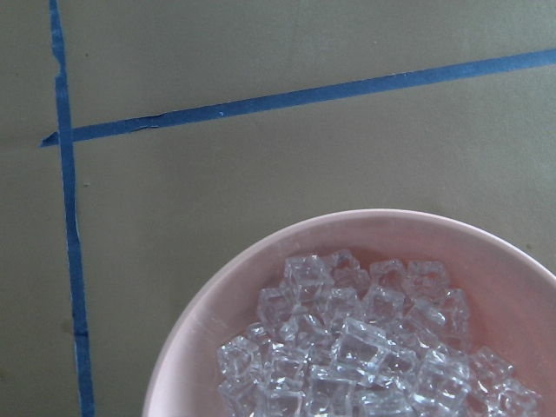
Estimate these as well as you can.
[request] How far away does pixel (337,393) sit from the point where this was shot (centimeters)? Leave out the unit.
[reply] 21.0
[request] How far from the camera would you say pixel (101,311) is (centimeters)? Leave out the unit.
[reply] 27.7
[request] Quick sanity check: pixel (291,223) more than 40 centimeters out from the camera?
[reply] No
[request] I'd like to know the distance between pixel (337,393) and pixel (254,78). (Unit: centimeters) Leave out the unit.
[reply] 20.8
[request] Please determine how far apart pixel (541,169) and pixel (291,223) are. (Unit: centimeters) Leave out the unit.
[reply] 16.9
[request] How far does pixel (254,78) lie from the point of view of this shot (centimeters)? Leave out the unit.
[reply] 28.4
